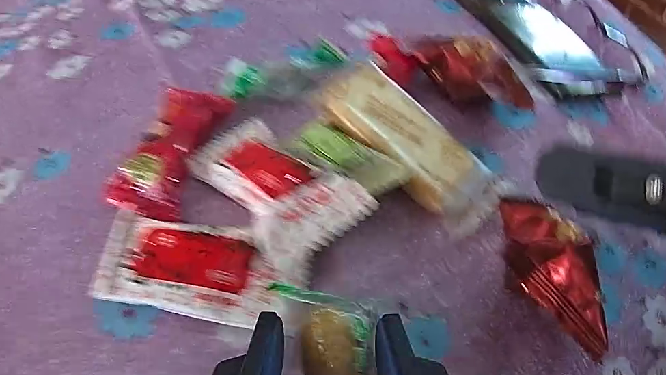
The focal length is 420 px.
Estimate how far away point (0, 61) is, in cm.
21.7
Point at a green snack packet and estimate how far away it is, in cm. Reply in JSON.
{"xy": [324, 146], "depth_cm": 15.9}
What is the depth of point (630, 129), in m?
0.220
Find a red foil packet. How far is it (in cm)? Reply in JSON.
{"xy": [551, 267], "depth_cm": 12.2}
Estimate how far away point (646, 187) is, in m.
0.089
